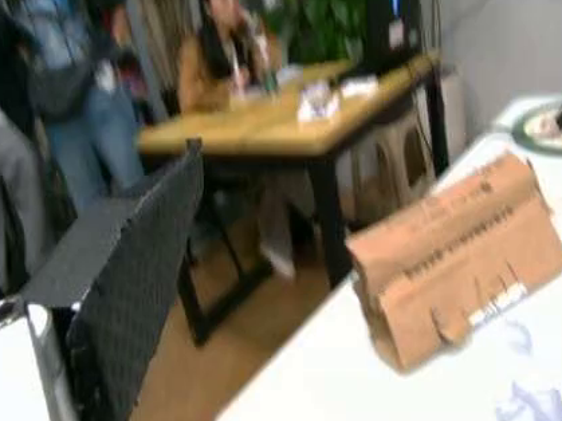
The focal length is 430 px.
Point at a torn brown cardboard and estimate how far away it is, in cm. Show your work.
Pixel: (463, 254)
Edge pixels: (364, 312), (549, 213)
Apparent size = sqrt((549 - 364)**2 + (312 - 213)**2) = 210 px
Real size ~ 21.2 cm
Depth = focal length * real size / apparent size = 430 * 21.2 / 210 = 43.4 cm
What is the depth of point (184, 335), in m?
2.006
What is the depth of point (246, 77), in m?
2.054
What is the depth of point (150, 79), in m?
2.614
